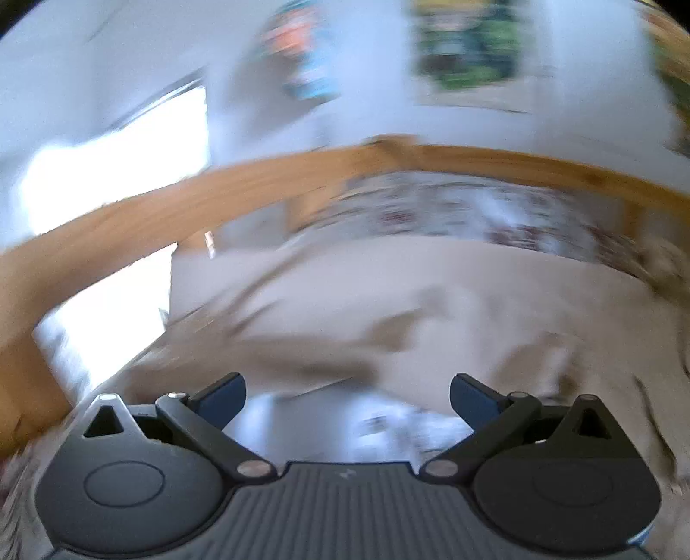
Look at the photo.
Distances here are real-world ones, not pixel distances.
[INFO] distance from the spot at (515, 132) to the spot at (286, 103): 591 mm.
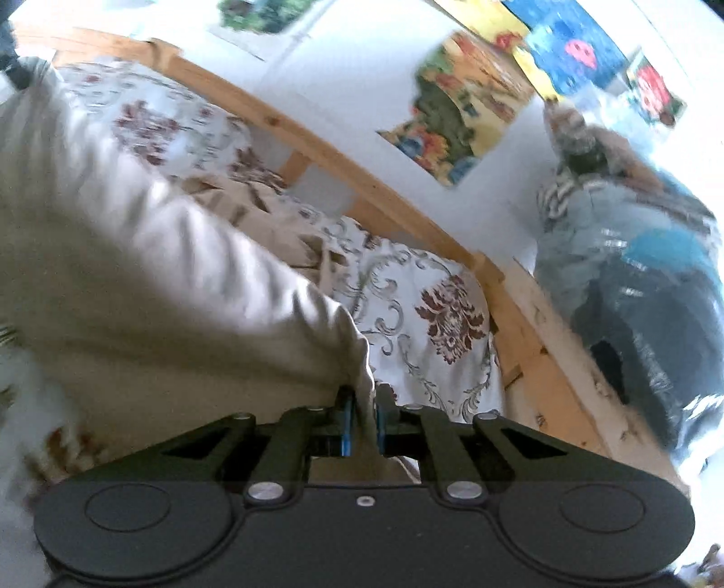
[INFO] distance from the spot at (223, 198) to the spot at (564, 149): 625 mm.
